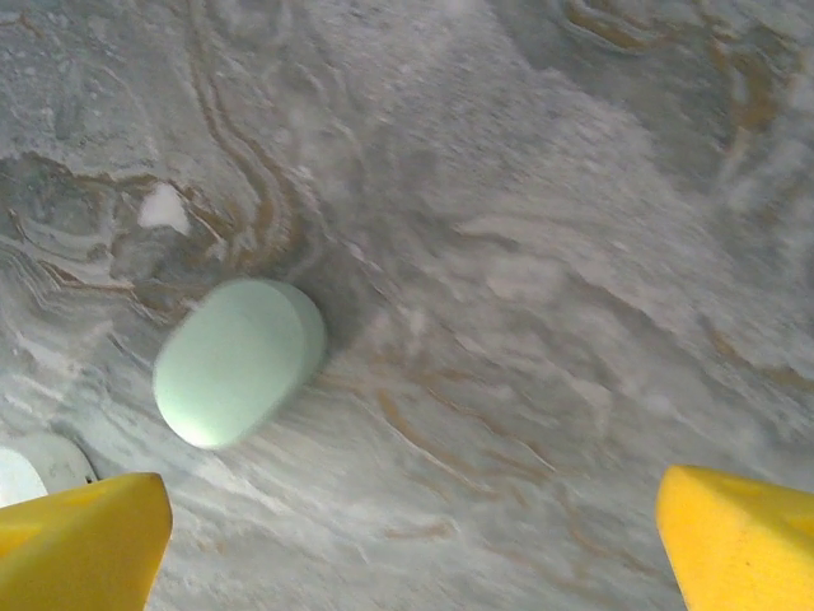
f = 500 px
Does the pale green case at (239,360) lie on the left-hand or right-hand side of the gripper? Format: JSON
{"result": "left"}
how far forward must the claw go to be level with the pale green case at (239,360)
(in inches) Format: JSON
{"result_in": 2.5}
